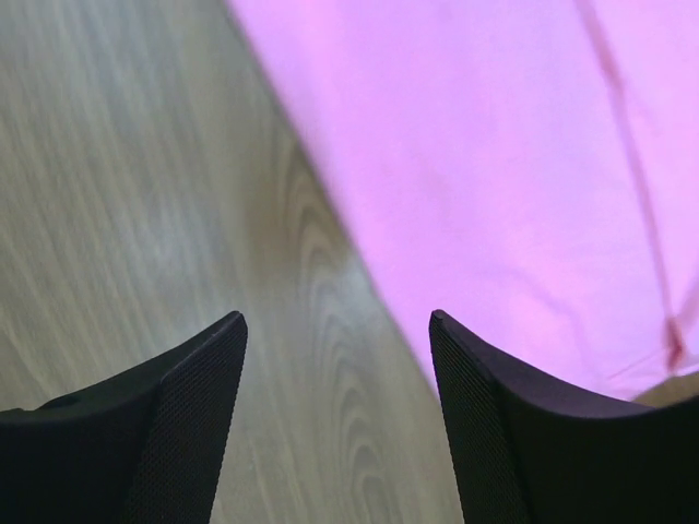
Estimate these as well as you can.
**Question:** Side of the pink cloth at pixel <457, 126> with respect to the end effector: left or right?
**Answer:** Right.

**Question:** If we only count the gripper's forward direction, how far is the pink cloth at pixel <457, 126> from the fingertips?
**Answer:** 113 mm in the pointing direction.

